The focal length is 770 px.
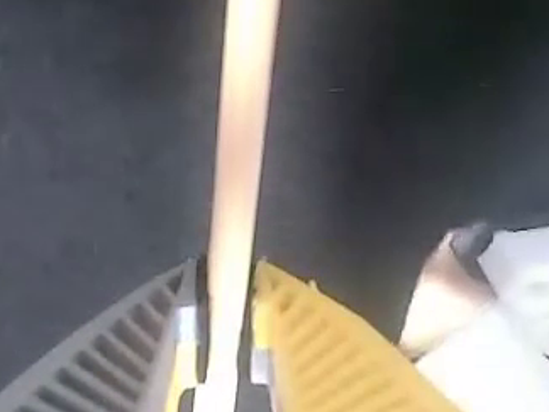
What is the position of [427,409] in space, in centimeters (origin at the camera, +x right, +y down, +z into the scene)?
(1.9, 2.5, 9.6)

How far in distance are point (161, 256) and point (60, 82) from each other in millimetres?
48

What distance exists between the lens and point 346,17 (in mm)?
156

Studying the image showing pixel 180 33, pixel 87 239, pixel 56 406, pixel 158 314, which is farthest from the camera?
pixel 87 239

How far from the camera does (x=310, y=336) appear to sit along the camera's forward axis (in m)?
0.12

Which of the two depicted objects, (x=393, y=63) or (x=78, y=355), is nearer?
(x=78, y=355)

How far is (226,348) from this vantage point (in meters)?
0.14

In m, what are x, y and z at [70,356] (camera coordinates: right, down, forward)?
(-0.027, 0.020, 0.104)

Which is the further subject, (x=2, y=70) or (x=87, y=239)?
(x=87, y=239)

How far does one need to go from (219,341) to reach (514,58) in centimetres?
8.7

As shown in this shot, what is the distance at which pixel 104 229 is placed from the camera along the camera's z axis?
17.7 centimetres

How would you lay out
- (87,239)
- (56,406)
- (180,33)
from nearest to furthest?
(56,406), (180,33), (87,239)

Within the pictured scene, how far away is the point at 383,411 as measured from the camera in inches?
3.85

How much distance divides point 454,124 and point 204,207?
60 mm

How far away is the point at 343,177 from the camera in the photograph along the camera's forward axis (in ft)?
0.58

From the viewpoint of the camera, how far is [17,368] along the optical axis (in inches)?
7.71

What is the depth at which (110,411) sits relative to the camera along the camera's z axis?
0.10 m

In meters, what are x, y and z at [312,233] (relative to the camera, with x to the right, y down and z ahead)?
(0.009, 0.006, 0.184)

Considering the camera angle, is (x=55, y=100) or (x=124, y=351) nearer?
(x=124, y=351)

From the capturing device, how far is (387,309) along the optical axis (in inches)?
7.86

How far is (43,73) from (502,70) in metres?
0.10

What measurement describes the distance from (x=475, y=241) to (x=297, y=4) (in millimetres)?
76

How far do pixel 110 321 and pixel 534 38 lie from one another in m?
0.11
